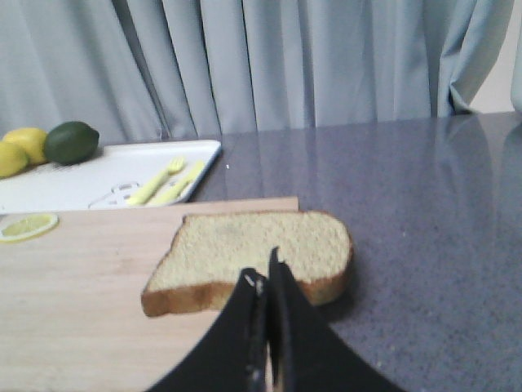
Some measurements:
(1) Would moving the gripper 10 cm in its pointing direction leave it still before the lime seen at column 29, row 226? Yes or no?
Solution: yes
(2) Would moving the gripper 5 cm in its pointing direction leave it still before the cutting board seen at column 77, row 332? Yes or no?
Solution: yes
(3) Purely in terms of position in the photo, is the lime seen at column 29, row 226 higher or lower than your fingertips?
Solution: higher
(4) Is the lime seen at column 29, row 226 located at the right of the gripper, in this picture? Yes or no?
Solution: no
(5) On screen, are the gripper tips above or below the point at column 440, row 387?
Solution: above
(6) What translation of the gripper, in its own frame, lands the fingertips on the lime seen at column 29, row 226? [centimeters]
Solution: left: 23.7 cm / down: 11.2 cm / forward: 27.2 cm
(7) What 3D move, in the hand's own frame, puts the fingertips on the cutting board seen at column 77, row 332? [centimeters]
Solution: left: 12.0 cm / down: 10.7 cm / forward: 11.1 cm
